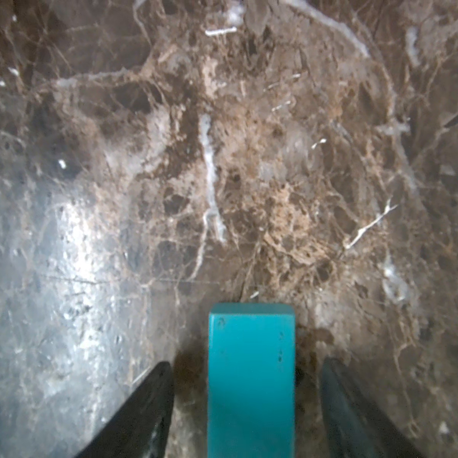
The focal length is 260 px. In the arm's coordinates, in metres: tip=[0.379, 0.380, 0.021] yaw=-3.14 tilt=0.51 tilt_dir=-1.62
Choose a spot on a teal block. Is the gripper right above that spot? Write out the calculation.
Teal block: pixel (250, 380)
Going straight down, the gripper lands at: (250, 373)
Offset right in the image ≈ -0.001 m
Offset up in the image ≈ 0.002 m
Image right, in the arm's axes = (cos(yaw), sin(yaw)) = (cos(-3.14), sin(-3.14)) = (-1.000, -0.002)
Image up, in the arm's axes = (-sin(yaw), cos(yaw)) = (0.002, -1.000)
Move = offset right × image right + offset up × image up = -0.001 × (-1.000, -0.002) + 0.002 × (0.002, -1.000) = (0.001, -0.002) m
New position = tip + move = (0.379, 0.380) + (0.001, -0.002) = (0.380, 0.378) m
Length of the move = √(0.001² + (-0.002)²) = 0.002 m
Lined up (within 0.02 m)? 0.002 < 0.02, so yes
